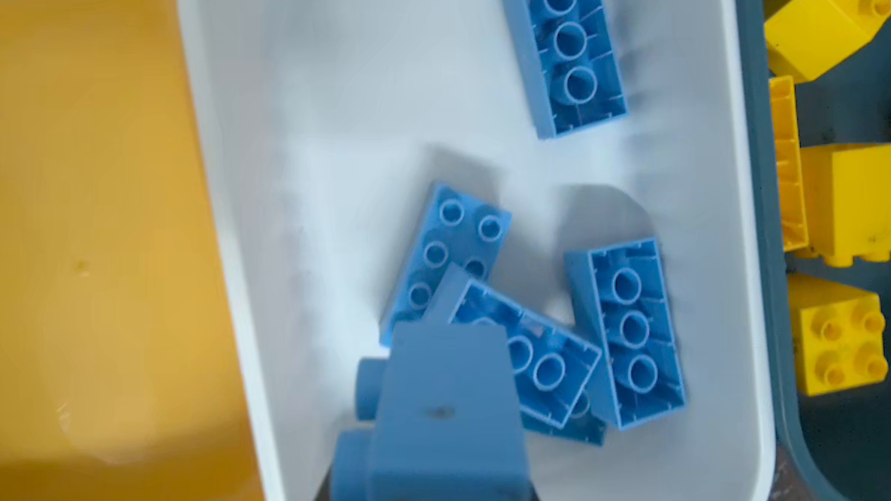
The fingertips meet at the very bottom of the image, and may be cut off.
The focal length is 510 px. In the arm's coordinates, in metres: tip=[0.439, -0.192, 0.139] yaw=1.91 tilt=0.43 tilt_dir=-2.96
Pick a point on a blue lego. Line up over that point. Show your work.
Blue lego: pixel (439, 451)
Spot straight below the gripper: (424, 489)
Gap right in the picture ~ 0.000 m
Gap up in the picture ~ 0.023 m
Picture right, in the arm's axes = (cos(yaw), sin(yaw)) = (cos(1.91), sin(1.91)) = (-0.333, 0.943)
Picture up, in the arm's axes = (-sin(yaw), cos(yaw)) = (-0.943, -0.333)
Move = gap right * picture right + gap up * picture up = 0.000 * (-0.333, 0.943) + 0.023 * (-0.943, -0.333) = (-0.022, -0.008) m
New position = tip + move = (0.439, -0.192) + (-0.022, -0.008) = (0.417, -0.200) m
Length of the move = sqrt((-0.022)**2 + (-0.008)**2) = 0.023 m
Already lined up (within 0.02 m)? 0.023 >= 0.02, so no
